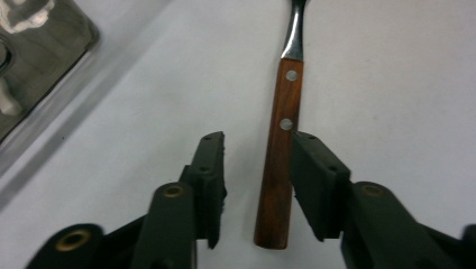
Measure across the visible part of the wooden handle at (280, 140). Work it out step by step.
True size ≈ 9.8 cm
Opposite edges: (269, 248), (290, 60)
Size in the image = √((290 - 269)² + (248 - 60)²) = 189 px
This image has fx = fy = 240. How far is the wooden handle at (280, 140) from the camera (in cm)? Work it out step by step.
Depth = focal length × true size / size in the image = 240 × 9.8 / 189 = 12.4 cm
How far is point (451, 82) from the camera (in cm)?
13.9
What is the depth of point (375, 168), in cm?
13.0
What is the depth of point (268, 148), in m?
0.120
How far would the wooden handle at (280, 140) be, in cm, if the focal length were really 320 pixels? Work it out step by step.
Depth = focal length × true size / size in the image = 320 × 9.8 / 189 = 16.6 cm
